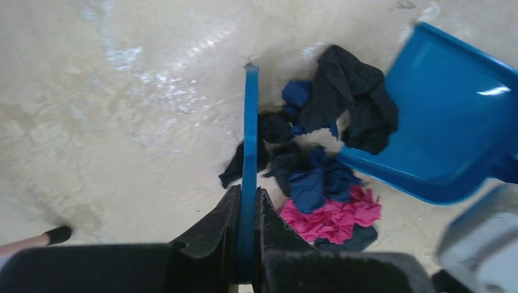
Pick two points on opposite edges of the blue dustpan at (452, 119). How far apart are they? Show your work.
Actual span ~ 12.7 cm
Endpoints: (414, 195), (486, 54)
Span in the image = sqrt((486 - 414)**2 + (195 - 54)**2) = 158 px
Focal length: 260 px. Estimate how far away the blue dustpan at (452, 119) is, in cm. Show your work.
Distance = focal length * actual span / span in the image = 260 * 12.7 / 158 = 20.9 cm
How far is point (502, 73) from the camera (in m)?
0.196
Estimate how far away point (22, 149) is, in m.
0.274
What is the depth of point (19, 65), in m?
0.226
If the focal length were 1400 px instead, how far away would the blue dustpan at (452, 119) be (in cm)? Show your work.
Distance = focal length * actual span / span in the image = 1400 * 12.7 / 158 = 112.5 cm
